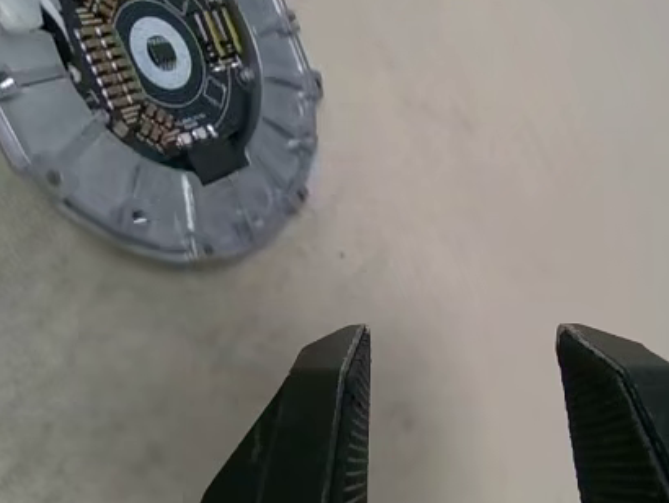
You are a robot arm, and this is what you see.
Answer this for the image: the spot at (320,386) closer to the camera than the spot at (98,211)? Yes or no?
yes
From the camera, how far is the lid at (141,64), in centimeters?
~13.2 centimeters
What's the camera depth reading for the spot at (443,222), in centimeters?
~19.2 centimeters
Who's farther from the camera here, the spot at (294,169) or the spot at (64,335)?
the spot at (294,169)
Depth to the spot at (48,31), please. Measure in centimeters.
~11.1 centimeters
